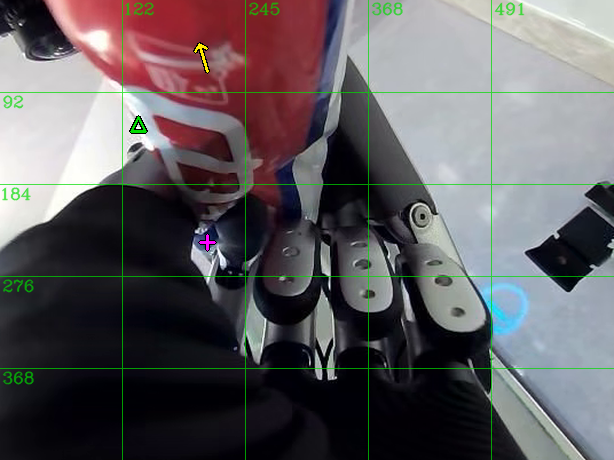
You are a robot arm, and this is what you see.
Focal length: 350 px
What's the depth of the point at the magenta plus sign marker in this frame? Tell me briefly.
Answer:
Its depth is about 13.0 centimetres.
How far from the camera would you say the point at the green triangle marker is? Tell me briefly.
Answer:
Looks like 7.5 centimetres.
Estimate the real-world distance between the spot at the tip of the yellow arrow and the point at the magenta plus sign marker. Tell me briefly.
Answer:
Around 8.7 centimetres.
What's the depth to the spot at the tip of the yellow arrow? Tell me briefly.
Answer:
Estimated at 5.3 centimetres.
